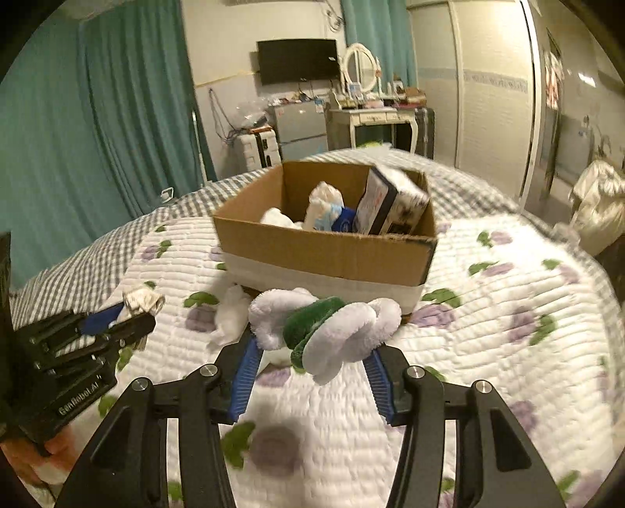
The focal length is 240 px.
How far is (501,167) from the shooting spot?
4.816ft

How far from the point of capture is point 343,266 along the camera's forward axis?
0.643 ft

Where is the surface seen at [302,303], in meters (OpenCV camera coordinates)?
(-0.004, 0.018, 0.106)

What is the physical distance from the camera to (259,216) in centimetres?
30.4

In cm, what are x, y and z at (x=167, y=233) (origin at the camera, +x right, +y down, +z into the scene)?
(-26.6, -5.4, 38.6)

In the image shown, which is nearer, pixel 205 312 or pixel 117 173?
pixel 205 312

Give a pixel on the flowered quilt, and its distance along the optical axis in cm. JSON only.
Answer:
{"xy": [488, 332], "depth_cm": 17.9}

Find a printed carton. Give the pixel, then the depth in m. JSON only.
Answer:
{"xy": [390, 203], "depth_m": 0.222}

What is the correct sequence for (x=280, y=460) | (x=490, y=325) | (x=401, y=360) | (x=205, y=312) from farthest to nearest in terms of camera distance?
(x=205, y=312) → (x=490, y=325) → (x=280, y=460) → (x=401, y=360)

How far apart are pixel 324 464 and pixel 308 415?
0.143 feet

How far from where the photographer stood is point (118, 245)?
1.235ft

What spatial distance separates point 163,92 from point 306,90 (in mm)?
1212

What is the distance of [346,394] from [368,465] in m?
0.063

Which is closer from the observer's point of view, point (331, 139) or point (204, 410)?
point (204, 410)

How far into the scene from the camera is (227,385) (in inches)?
2.72

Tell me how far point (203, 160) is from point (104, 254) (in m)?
1.679

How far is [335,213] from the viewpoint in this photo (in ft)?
0.906

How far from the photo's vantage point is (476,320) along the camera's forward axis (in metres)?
0.192

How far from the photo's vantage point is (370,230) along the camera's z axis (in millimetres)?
249
